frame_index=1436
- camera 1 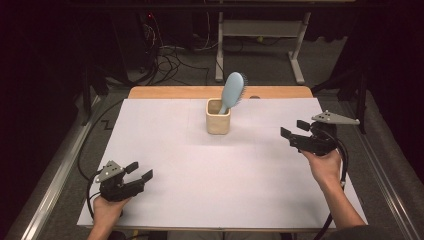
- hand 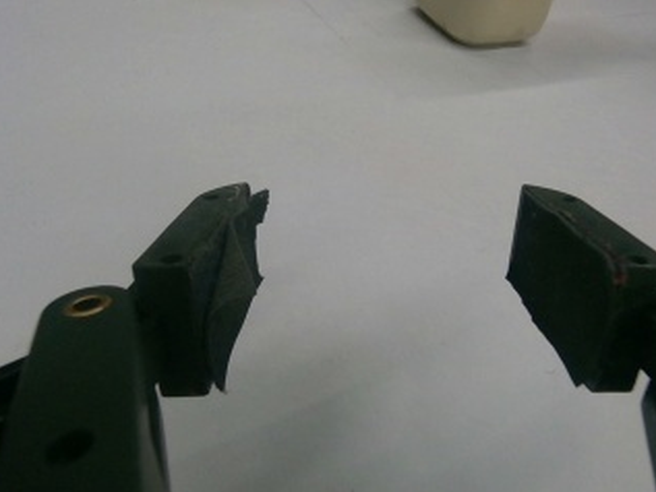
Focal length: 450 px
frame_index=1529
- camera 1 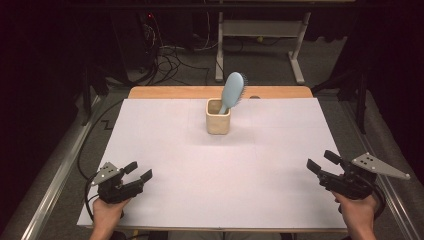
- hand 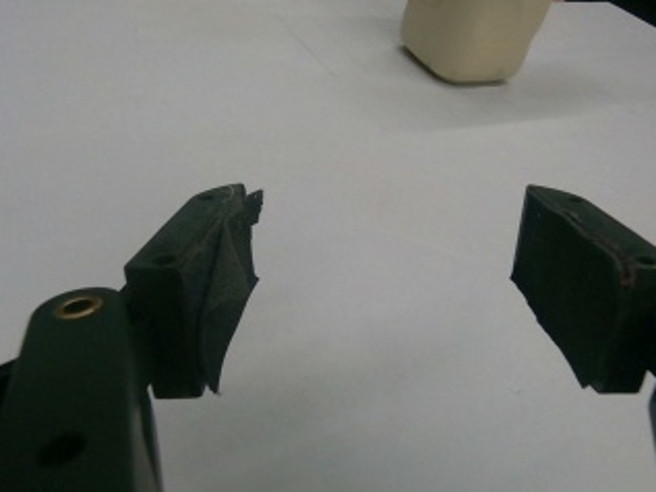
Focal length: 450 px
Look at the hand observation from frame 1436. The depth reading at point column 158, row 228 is 168mm.
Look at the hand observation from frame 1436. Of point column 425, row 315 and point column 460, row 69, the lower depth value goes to point column 425, row 315.
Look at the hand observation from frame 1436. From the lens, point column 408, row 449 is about 126mm away.
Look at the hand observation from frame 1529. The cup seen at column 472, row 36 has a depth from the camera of 295mm.
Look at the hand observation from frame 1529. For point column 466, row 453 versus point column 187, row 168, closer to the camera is point column 466, row 453.
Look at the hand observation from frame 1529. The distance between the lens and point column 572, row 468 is 139mm.
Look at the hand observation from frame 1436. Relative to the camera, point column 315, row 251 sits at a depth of 170mm.
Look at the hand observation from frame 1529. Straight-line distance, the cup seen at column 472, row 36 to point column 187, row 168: 210mm.
